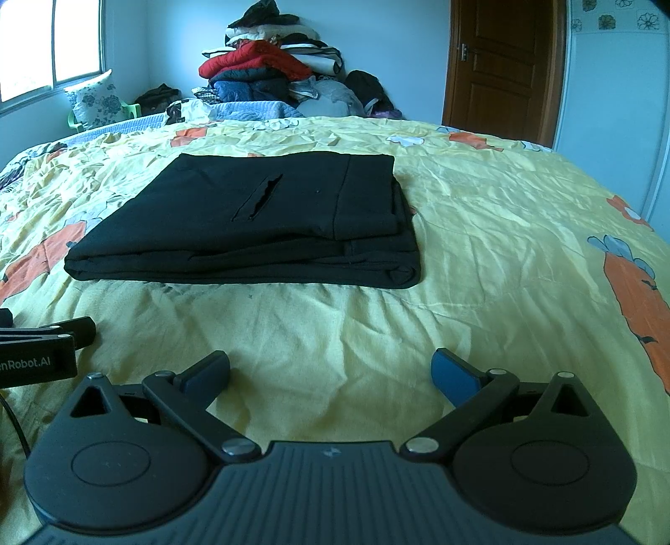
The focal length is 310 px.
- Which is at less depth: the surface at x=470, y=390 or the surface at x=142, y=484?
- the surface at x=142, y=484
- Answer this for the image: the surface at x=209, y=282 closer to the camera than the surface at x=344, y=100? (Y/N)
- Y
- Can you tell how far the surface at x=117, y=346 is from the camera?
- ~152 millimetres
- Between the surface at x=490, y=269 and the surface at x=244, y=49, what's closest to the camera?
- the surface at x=490, y=269
